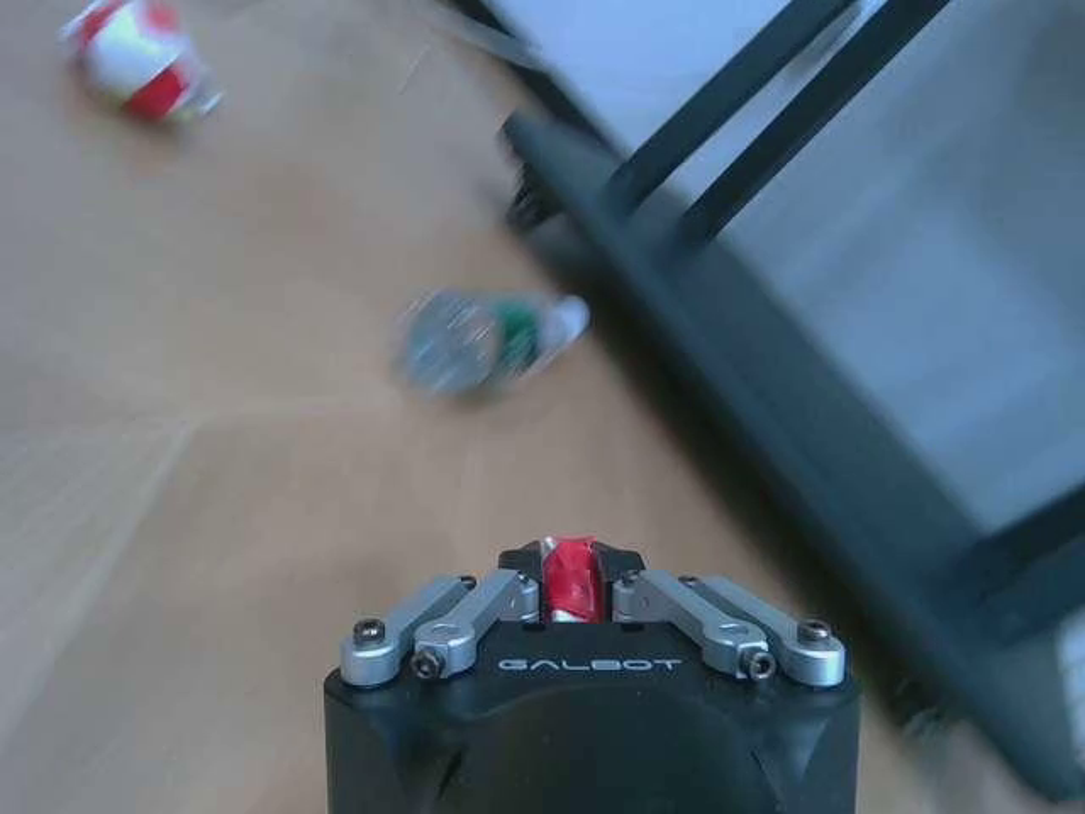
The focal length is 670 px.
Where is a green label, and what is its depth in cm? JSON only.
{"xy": [514, 336], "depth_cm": 41.0}
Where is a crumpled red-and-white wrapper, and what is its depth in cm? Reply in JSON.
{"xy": [138, 58], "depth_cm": 36.3}
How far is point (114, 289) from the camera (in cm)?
30.3
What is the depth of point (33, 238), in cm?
29.3
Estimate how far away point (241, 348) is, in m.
0.33
